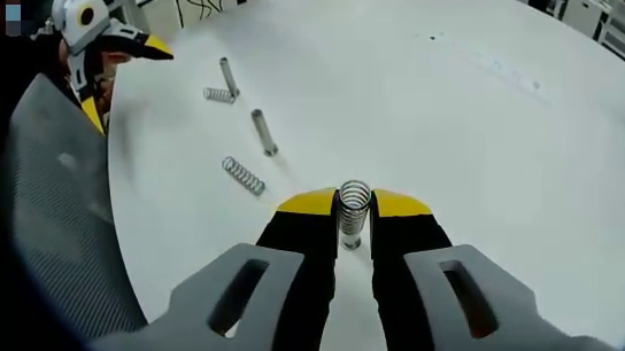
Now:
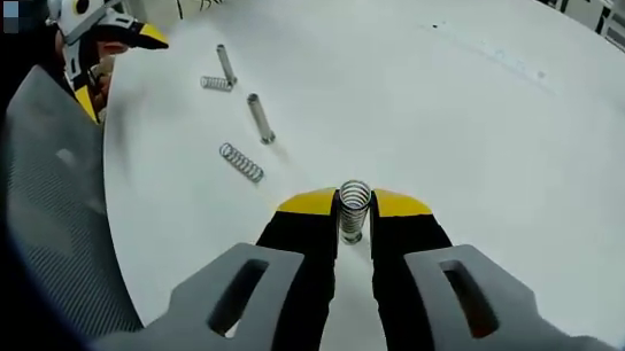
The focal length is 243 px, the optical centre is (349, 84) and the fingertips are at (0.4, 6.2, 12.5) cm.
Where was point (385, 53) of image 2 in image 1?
[384, 64]
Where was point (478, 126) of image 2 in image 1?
[473, 137]
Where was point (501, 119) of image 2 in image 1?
[496, 131]
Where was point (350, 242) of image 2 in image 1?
[350, 248]
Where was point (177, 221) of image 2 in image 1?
[181, 231]
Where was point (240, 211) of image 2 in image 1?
[241, 222]
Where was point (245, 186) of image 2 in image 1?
[247, 198]
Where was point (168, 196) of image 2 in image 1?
[172, 206]
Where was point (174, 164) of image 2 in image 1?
[177, 175]
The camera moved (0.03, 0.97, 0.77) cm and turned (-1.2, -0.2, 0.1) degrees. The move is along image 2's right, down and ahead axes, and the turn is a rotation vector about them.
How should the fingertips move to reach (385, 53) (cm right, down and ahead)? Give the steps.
In image 1: (384, 64)
Lens distortion: small
Corrected for the turn = (384, 64) rotated by (1.2, 0.2, -0.1) degrees = (385, 59)
Parallax in y = 59 - 53 = 6 px, too small to triangulate
Depth ≈ 35.9 cm
Right of the camera = (x - centre x) * depth / focal length = (385 - 349) * 35.9 / 243 = 5.3 cm
Down from the camera = (y - centre y) * depth / focal length = (53 - 84) * 35.9 / 243 = -4.6 cm
Offset = (right, down, depth) - fingertips = (5.3, -4.6, 35.9) - (0.4, 6.2, 12.5) = (4.9, -10.8, 23.4) cm
Would closing now pinch that exact spot? no
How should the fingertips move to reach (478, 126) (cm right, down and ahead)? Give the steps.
In image 1: (473, 137)
Lens distortion: too large to triangulate
Depth ≈ 24.7 cm
Right of the camera ≈ 14.7 cm
Down from the camera ≈ 4.8 cm
Offset = (right, down, depth) - fingertips = (14.7, 4.8, 24.7) - (0.4, 6.2, 12.5) = (14.3, -1.4, 12.2) cm
Would closing now pinch that exact spot? no
